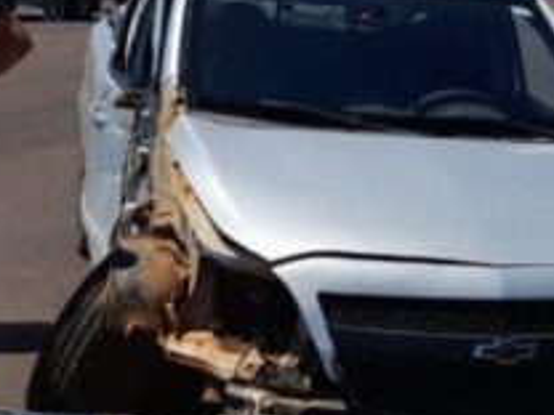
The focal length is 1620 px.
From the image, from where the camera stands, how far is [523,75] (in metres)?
5.79

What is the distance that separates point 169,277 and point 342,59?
1.53 meters

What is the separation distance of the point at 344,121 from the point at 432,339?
1.39 meters

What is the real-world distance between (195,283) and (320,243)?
1.27 feet

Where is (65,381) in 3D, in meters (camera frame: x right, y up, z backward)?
(-0.61, -0.50, -4.62)

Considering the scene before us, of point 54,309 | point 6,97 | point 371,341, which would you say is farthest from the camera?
point 6,97

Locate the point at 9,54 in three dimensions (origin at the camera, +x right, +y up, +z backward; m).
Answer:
(-0.82, 0.47, -4.95)

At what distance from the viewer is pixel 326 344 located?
3966 millimetres

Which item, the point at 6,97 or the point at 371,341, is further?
the point at 6,97

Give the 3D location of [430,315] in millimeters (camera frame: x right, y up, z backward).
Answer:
(375, -265, -3981)

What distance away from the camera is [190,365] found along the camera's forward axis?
165 inches

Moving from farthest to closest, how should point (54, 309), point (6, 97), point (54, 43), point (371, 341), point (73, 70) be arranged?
point (54, 43)
point (73, 70)
point (6, 97)
point (54, 309)
point (371, 341)

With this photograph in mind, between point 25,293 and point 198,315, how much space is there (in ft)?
9.92

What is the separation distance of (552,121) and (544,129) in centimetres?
12

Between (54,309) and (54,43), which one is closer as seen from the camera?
(54,309)

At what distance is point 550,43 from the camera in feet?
19.5

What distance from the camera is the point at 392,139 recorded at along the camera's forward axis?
5025mm

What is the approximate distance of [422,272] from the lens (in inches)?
157

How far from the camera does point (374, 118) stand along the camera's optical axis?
527 cm

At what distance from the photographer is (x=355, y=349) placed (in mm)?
3965

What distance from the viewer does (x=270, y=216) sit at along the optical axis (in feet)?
13.8

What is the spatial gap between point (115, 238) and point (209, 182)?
2.14ft
